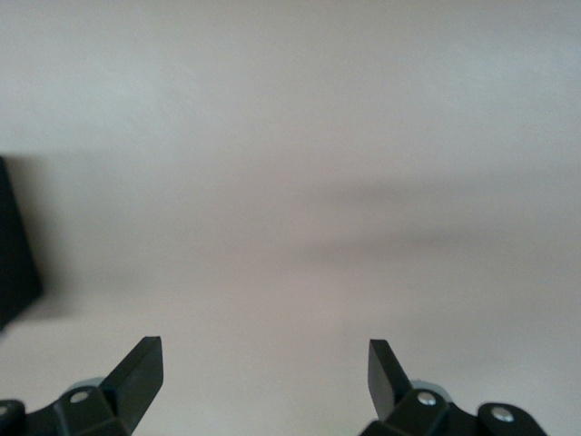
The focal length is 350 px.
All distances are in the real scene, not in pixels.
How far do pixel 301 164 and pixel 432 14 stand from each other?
0.871ft

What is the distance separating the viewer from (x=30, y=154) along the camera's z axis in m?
0.49

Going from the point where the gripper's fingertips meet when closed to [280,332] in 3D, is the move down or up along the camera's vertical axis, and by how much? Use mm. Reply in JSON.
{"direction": "down", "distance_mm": 125}

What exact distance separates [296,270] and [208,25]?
365mm

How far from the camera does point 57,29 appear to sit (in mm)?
457

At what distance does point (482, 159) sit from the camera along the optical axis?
513 mm

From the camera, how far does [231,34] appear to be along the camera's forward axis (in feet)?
1.52

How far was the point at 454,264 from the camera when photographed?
0.55 metres

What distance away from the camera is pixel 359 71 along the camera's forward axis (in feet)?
1.57

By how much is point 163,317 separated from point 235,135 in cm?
30.8

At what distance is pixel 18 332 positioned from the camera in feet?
1.83

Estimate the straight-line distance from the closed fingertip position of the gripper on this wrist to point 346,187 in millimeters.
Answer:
380

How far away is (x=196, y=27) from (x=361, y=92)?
0.779ft

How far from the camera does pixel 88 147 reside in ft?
1.62

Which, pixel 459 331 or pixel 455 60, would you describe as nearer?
pixel 455 60

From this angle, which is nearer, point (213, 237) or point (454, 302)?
point (213, 237)

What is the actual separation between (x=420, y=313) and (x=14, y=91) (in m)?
0.68

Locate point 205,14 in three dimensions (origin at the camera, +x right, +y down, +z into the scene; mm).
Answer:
(-115, -269, 458)

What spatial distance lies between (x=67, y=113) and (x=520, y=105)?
638 mm

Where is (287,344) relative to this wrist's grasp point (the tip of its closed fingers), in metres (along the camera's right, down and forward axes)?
(0.002, 0.146, 0.413)

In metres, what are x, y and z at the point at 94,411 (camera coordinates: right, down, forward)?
(-0.058, 0.056, 0.101)

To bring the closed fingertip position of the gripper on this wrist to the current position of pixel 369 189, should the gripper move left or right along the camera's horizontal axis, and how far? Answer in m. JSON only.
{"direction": "right", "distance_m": 0.125}

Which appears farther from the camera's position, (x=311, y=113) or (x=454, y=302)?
(x=454, y=302)

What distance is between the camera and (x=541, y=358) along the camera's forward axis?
0.60m

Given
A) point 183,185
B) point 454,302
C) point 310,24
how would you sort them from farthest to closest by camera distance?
point 454,302 → point 183,185 → point 310,24

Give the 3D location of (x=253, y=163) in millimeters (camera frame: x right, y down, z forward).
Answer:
(-56, -81, 505)

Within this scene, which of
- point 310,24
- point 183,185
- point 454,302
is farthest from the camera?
point 454,302
